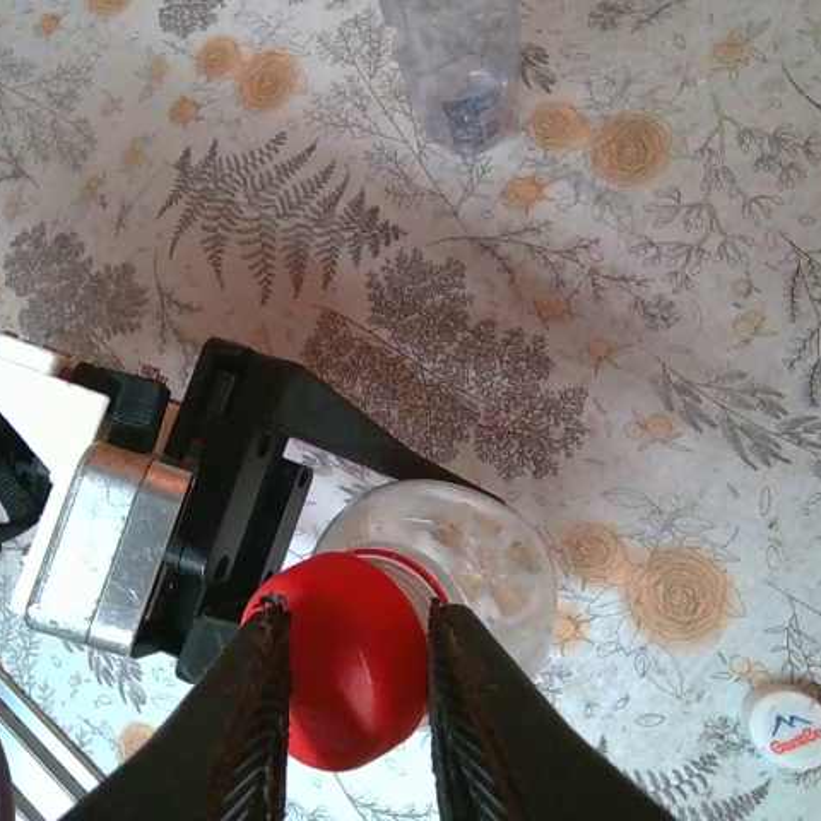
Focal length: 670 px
Distance of the red round plastic cap at (353, 676) from the gripper fingertips? Roughly is fine. Answer in a sentence.
From the fingertips, the distance to the red round plastic cap at (353, 676) comes to 5 millimeters.
What is the lateral distance, with direction, from the gripper tips to the blue logo at (791, 724)? Roughly is fine. Answer in a sentence.
The sideways correction needed to align the end effector with the blue logo at (791, 724) is 182 millimeters to the right.
can u tell if the bluish unlabelled bottle at (455, 69) is left or right of gripper
Answer in a sentence.
To bring the tool in line with the bluish unlabelled bottle at (455, 69), nudge it right.
Given the gripper's current pointing direction, how far ahead of the fingertips is the bluish unlabelled bottle at (455, 69)? Roughly is fine. Answer in a sentence.
Moving straight along its axis, the tool tip reaches the level of the bluish unlabelled bottle at (455, 69) after 254 millimeters.
How far ahead along the tool axis is the blue logo at (791, 724) from the TCP? Roughly is fine. Answer in a sentence.
The approach depth from the fingertips to the blue logo at (791, 724) is about 115 millimeters.
